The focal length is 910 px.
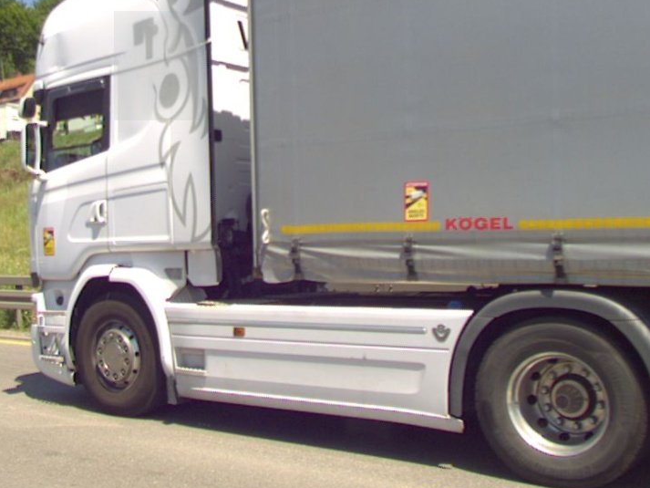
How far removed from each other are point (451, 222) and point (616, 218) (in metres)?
0.97

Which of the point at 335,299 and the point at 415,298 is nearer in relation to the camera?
the point at 335,299

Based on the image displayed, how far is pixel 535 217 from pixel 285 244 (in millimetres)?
1836

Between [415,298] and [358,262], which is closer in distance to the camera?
[358,262]

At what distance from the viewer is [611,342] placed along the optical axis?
17.1ft

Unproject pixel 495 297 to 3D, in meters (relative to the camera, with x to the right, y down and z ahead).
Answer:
(1.38, 0.43, 7.79)

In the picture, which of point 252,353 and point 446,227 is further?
point 252,353

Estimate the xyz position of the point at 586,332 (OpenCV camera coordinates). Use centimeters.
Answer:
(144, 48, 532)

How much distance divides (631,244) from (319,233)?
208 cm

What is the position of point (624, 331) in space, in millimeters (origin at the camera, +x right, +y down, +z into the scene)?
(1605, 458, 5205)

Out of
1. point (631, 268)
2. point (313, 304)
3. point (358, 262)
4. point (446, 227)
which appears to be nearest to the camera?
point (631, 268)

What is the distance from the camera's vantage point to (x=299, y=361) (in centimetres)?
642

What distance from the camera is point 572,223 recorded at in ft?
17.5

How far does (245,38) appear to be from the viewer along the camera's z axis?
681cm

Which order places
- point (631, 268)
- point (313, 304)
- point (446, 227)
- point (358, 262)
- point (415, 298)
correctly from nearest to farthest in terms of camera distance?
point (631, 268)
point (446, 227)
point (358, 262)
point (313, 304)
point (415, 298)

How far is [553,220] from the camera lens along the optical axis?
5.40 meters

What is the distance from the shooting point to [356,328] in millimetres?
6186

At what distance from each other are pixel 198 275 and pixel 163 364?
0.78 meters

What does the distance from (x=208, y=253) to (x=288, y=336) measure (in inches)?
41.4

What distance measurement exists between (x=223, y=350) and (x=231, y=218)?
3.15ft

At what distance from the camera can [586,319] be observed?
532 cm

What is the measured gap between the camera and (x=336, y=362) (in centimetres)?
623

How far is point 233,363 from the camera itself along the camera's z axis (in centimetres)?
669
